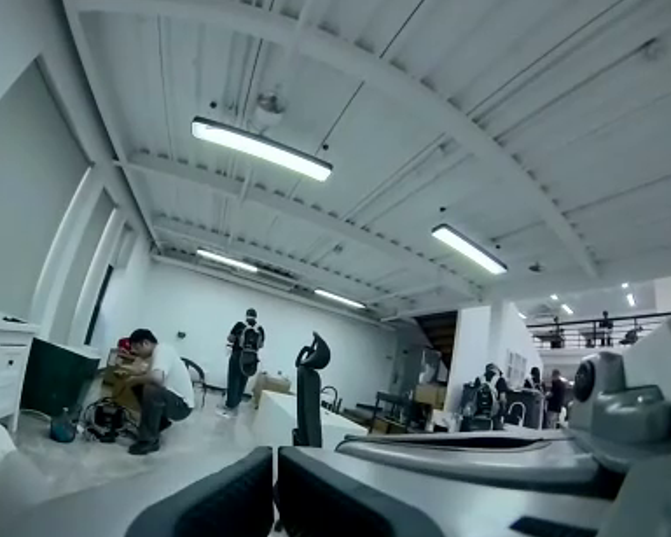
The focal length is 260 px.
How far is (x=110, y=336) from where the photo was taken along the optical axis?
2.957 metres

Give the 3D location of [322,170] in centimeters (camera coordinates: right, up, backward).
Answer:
(-8.7, 78.7, -213.2)

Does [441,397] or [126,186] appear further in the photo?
[441,397]

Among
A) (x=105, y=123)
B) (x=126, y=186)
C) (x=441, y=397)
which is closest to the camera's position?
(x=105, y=123)

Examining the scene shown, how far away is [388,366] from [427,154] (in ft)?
12.718

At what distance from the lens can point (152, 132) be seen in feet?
7.151

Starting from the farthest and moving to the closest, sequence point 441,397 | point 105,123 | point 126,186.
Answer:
point 441,397 > point 126,186 > point 105,123

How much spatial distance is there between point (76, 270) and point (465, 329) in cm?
595.4

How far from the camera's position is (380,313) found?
198.81 inches

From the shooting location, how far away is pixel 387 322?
5172 mm

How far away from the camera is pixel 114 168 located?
2397 mm

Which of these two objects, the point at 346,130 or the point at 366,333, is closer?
the point at 346,130

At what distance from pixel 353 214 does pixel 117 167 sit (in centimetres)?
289.6

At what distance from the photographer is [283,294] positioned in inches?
178.22

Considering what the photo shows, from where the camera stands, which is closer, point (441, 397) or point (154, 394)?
point (154, 394)

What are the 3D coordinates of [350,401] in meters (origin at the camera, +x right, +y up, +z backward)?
(0.347, -2.376, -4.444)

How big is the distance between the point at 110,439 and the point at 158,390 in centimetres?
57.6

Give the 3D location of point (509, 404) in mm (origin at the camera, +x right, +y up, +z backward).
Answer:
(2506, -1735, -3185)

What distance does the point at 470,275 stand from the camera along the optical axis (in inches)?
162.13

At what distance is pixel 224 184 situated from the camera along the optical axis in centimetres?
277.3

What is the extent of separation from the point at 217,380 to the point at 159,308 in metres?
1.588

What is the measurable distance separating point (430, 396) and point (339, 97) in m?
4.602

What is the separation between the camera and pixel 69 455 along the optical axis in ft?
2.716
